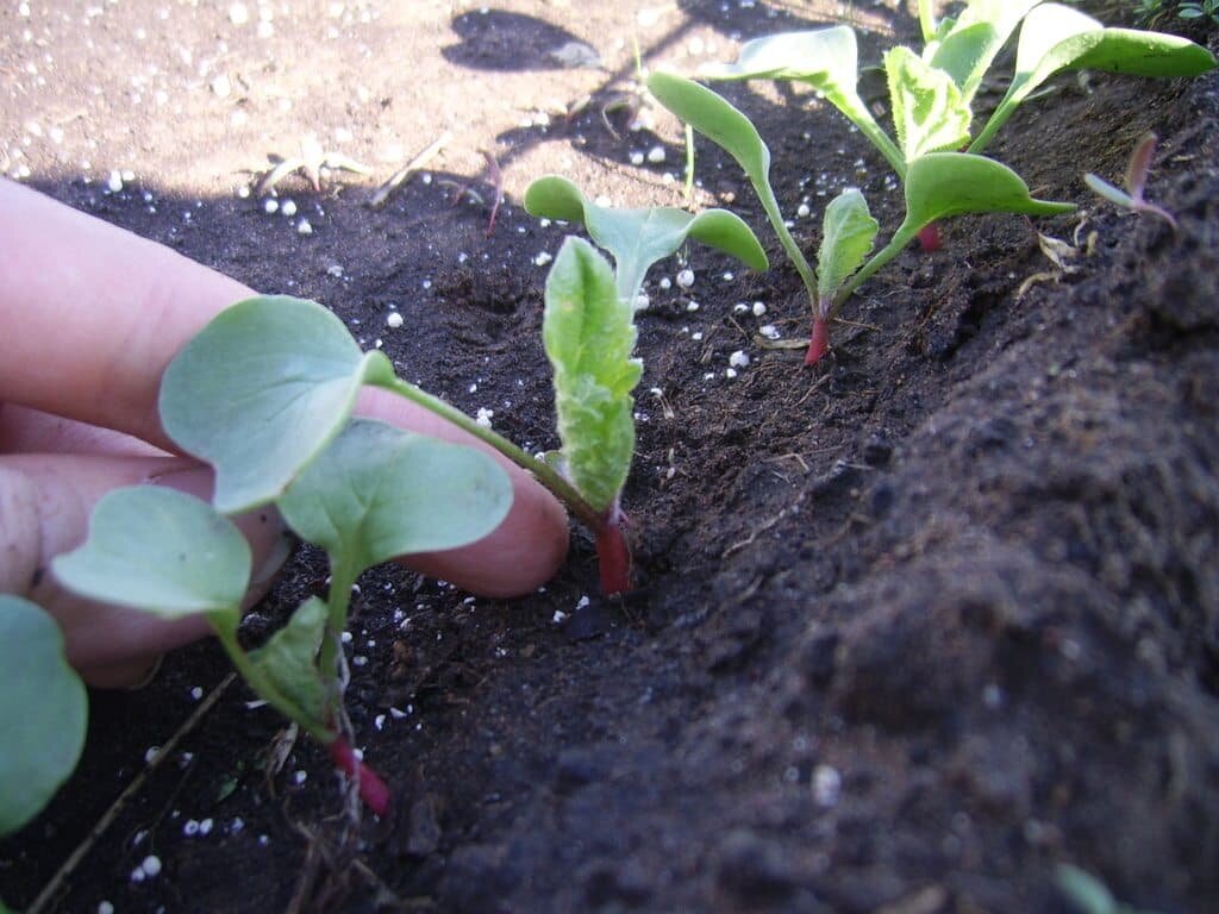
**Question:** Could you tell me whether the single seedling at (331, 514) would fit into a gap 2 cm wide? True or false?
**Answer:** False.

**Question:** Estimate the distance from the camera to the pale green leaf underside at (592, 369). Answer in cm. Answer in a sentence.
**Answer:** Along the camera's viewing axis, the pale green leaf underside at (592, 369) is 13.2 cm out.

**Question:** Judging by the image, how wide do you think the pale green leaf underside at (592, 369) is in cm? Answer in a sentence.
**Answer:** The estimated width of the pale green leaf underside at (592, 369) is 0.9 cm.

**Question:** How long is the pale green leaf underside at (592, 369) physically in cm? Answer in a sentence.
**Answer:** Along its longest axis, the pale green leaf underside at (592, 369) measures 2.8 cm.

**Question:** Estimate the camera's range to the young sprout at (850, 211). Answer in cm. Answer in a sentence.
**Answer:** The young sprout at (850, 211) lies at roughly 15.4 cm from the camera.

